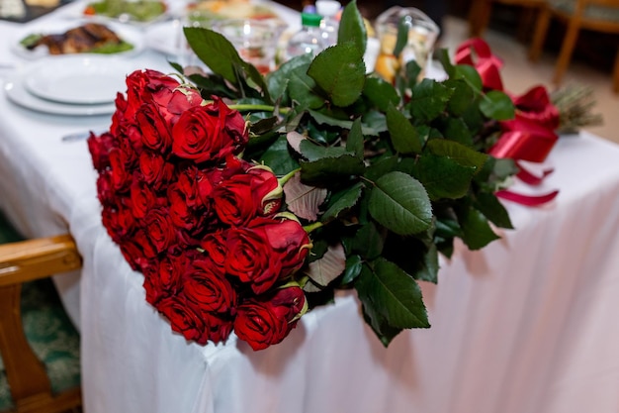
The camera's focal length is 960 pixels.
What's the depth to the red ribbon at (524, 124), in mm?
1640 mm.
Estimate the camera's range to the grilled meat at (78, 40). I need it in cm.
200.5 cm.
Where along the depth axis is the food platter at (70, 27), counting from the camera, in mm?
2126 mm.
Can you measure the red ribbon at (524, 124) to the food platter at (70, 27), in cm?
104.9 cm.
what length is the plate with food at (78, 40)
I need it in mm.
268 mm.
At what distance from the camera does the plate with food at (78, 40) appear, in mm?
2005 mm.
